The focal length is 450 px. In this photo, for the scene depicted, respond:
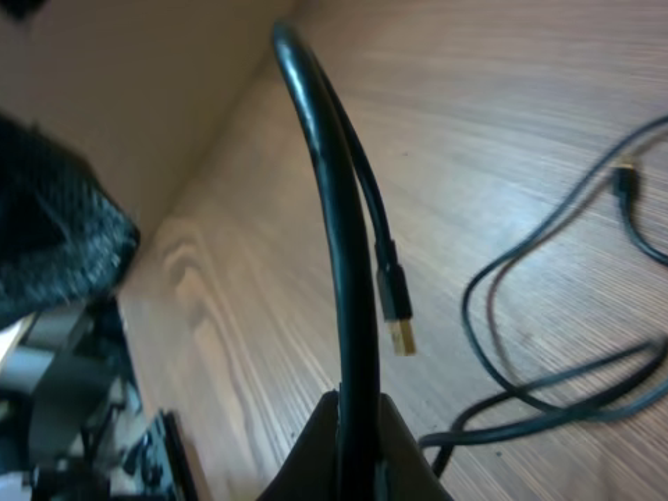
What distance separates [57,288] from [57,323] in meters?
2.559

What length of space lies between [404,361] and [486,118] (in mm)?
233

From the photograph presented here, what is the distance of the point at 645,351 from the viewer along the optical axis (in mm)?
258

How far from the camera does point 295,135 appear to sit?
65.0cm

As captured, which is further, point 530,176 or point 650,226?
point 530,176

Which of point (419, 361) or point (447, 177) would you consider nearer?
point (419, 361)

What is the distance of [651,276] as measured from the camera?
0.881 feet

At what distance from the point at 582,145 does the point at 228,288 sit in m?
0.462

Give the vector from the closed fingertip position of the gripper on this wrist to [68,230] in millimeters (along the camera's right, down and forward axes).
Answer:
(-75, -40, 27)

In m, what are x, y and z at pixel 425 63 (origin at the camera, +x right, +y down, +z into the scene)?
(0.104, -0.212, 0.505)

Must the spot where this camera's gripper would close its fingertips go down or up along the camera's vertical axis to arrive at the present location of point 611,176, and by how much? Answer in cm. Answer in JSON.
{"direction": "up", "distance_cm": 8.8}

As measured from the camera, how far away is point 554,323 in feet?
0.987

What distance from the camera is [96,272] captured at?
0.364 feet

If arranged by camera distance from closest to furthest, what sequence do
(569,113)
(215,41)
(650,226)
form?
(650,226)
(569,113)
(215,41)

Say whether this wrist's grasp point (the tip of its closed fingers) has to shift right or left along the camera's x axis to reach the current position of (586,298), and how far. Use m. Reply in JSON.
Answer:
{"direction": "right", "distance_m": 0.164}

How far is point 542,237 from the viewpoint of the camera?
13.01 inches

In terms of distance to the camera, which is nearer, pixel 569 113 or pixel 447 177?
pixel 569 113

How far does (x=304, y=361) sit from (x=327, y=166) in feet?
1.347

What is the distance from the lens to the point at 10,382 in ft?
7.698

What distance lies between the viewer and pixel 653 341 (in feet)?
0.839

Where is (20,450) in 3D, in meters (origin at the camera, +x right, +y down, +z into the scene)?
(-1.406, 0.897, 2.089)

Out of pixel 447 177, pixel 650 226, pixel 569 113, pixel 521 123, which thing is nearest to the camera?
pixel 650 226

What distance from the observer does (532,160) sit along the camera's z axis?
1.184 ft

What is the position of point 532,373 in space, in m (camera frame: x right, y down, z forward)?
(0.135, 0.084, 0.300)

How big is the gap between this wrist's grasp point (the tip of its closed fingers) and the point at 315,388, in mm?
358

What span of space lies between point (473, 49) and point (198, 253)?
502mm

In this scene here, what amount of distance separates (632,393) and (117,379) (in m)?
3.092
